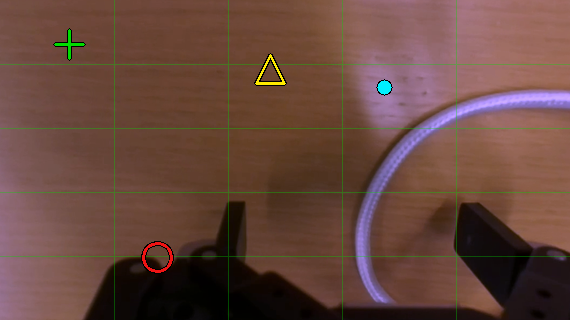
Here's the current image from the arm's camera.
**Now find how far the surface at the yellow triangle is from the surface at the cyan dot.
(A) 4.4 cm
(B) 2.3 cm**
A

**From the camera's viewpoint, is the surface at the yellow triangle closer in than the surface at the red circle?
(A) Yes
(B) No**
A

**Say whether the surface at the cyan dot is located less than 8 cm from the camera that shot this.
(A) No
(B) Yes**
A

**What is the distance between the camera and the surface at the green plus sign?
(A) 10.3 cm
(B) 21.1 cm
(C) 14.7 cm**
C

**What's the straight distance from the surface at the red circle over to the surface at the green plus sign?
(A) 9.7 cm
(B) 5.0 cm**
A

